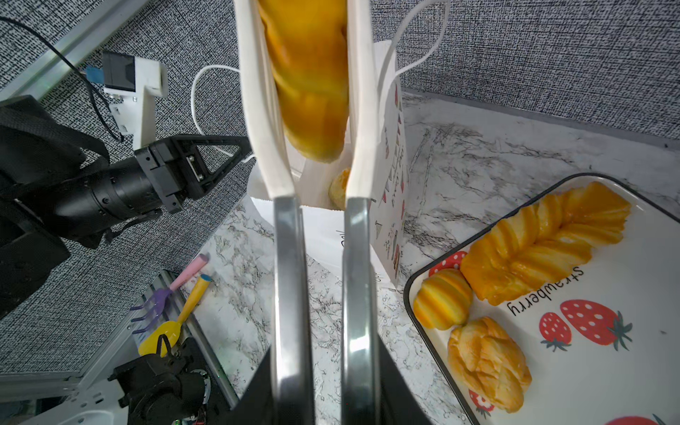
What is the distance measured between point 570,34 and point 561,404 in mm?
493

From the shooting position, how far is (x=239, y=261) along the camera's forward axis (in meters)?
0.56

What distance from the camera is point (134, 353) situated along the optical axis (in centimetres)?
56.3

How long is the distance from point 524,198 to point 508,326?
0.20 m

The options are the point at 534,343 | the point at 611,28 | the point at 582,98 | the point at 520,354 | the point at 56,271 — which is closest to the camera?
the point at 520,354

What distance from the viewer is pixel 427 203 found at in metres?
0.45

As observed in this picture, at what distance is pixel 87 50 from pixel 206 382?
0.57 m

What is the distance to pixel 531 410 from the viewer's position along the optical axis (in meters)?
0.29

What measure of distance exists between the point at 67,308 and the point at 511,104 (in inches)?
40.99

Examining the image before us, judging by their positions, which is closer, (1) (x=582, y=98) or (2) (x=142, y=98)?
(2) (x=142, y=98)

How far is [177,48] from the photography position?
19.16 inches

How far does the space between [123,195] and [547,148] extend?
62.7cm

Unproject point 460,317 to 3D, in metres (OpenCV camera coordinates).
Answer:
(0.178, 0.145, 0.324)

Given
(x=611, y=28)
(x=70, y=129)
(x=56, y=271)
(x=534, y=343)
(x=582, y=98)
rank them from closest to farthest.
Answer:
(x=70, y=129) → (x=534, y=343) → (x=611, y=28) → (x=582, y=98) → (x=56, y=271)

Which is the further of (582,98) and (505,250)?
(582,98)

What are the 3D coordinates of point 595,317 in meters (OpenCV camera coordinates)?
(0.337, 0.134, 0.301)

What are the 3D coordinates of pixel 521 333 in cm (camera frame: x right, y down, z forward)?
(25.9, 16.3, 32.0)

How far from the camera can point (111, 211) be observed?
0.801 ft

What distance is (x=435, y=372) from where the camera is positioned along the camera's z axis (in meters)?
0.34

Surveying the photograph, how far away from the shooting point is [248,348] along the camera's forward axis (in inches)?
17.84

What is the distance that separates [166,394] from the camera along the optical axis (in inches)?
13.89

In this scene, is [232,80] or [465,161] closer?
[465,161]

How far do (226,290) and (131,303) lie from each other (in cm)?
29.6
